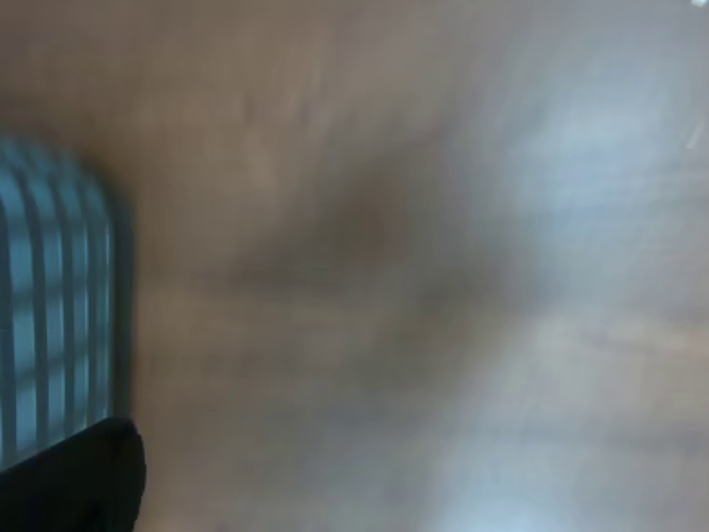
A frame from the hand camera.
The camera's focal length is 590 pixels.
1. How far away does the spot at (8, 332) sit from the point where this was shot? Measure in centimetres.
27.9 cm
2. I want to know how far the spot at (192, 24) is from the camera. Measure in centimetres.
38.4 cm
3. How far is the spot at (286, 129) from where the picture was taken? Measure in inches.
14.9 in
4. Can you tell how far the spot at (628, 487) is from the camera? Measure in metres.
0.361 m
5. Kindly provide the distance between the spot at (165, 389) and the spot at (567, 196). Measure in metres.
0.293 m
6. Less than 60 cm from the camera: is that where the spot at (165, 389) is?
Yes
